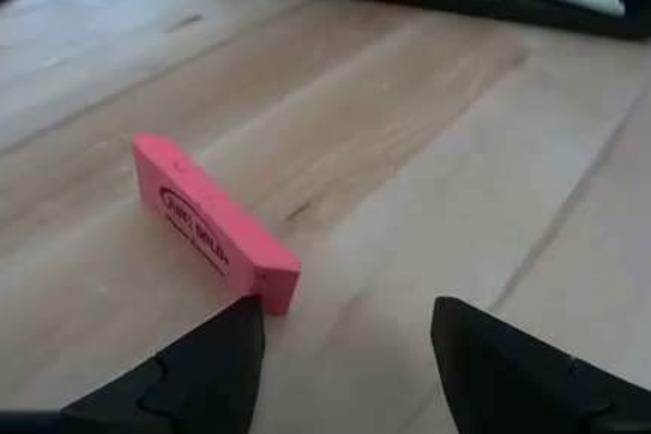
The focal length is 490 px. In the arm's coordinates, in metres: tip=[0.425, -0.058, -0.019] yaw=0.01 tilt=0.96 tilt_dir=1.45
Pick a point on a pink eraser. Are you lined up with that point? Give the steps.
Pink eraser: at (216, 222)
Spot straight below the gripper: (350, 321)
Gap right in the picture ~ -0.031 m
Gap up in the picture ~ 0.008 m
Picture right, in the arm's axes = (cos(yaw), sin(yaw)) = (cos(0.01), sin(0.01)) = (1.000, 0.010)
Picture up, in the arm's axes = (-sin(yaw), cos(yaw)) = (-0.010, 1.000)
Move = gap right * picture right + gap up * picture up = -0.031 * (1.000, 0.010) + 0.008 * (-0.010, 1.000) = (-0.031, 0.008) m
New position = tip + move = (0.425, -0.058) + (-0.031, 0.008) = (0.394, -0.050) m
Distance to move = sqrt((-0.031)**2 + 0.008**2) = 0.032 m
Lined up (within 0.02 m)? 0.032 >= 0.02, so no
